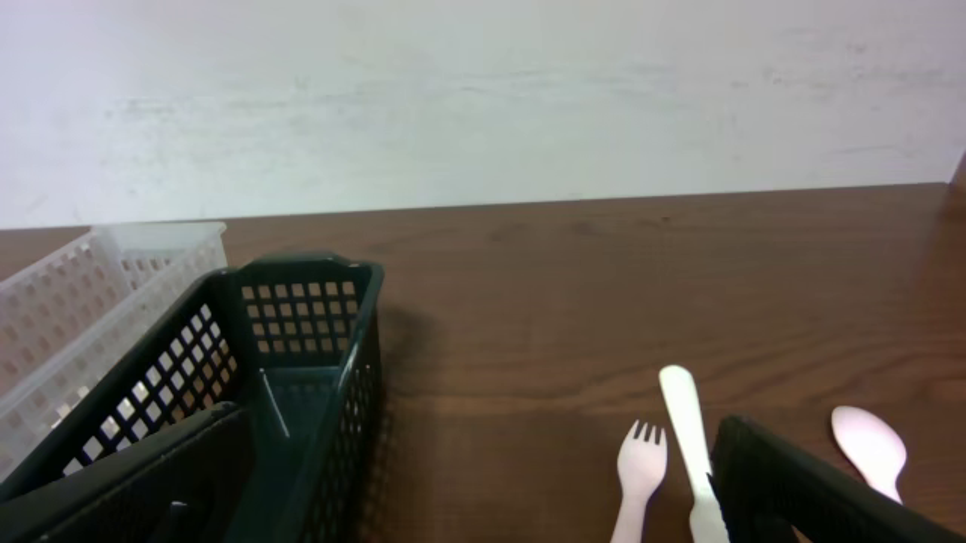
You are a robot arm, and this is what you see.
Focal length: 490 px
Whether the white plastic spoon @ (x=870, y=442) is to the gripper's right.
yes
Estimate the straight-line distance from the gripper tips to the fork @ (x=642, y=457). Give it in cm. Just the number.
21.5
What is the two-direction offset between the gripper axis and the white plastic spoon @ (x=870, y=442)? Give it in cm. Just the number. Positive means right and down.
22.4, 13.5
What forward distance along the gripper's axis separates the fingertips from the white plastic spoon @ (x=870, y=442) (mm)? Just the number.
142
